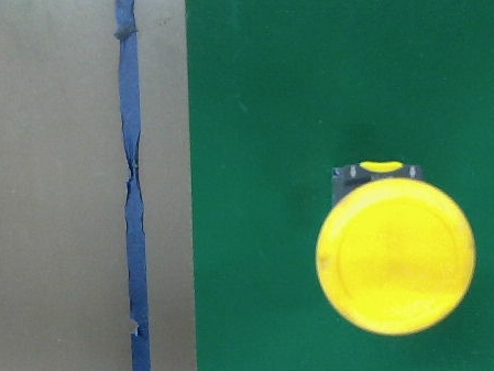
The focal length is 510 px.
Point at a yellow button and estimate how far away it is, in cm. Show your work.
Location: (394, 257)
Edge pixels: (316, 256), (474, 256)
Size in pixels = 474 − 316 = 158 px
Physical size ≈ 4.7 cm
Distance from the camera = focal length × physical size ÷ size in pixels = 510 × 4.7 ÷ 158 = 15.2 cm
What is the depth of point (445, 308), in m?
0.152
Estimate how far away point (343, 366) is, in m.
0.205
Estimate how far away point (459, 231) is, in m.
0.150
